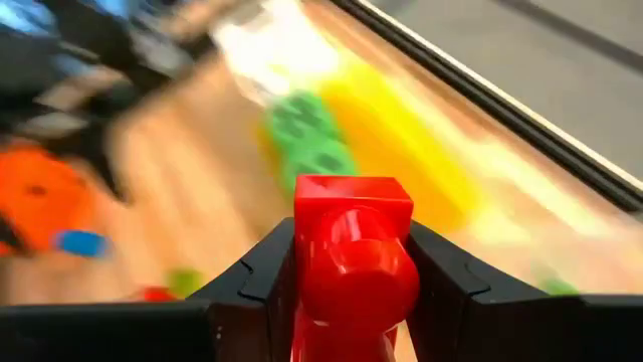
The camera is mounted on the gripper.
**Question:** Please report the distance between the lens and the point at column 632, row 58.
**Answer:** 52.5 in

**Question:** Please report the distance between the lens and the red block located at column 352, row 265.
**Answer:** 2.7 in

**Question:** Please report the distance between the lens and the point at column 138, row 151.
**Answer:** 22.3 in

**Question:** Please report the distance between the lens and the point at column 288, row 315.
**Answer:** 3.2 in

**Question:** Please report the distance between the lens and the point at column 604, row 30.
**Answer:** 56.0 in

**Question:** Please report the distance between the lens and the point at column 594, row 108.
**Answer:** 50.3 in

